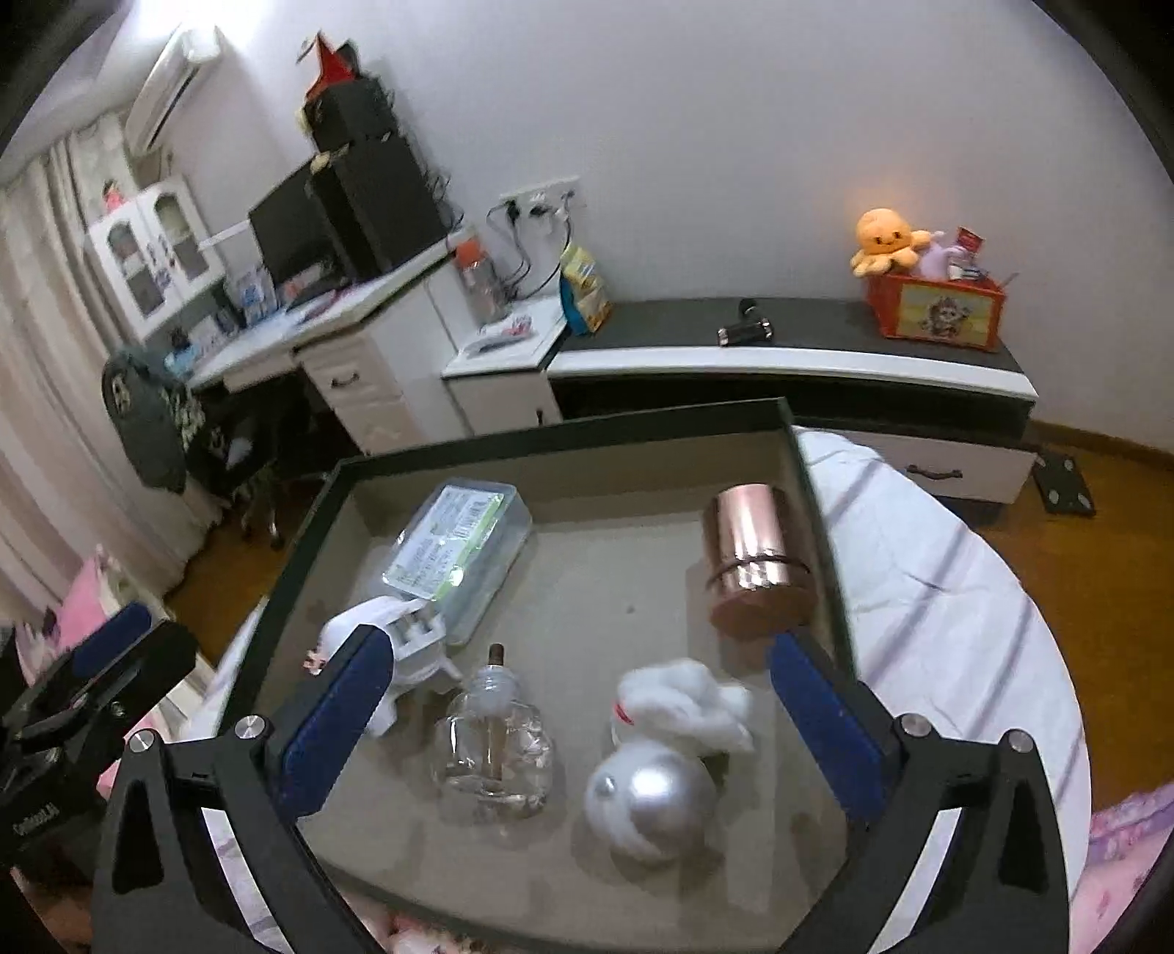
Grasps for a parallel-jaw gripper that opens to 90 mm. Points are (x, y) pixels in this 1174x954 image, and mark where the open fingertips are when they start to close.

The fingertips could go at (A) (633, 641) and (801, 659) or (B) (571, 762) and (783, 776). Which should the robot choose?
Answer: B

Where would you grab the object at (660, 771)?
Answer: [[585, 751], [765, 789]]

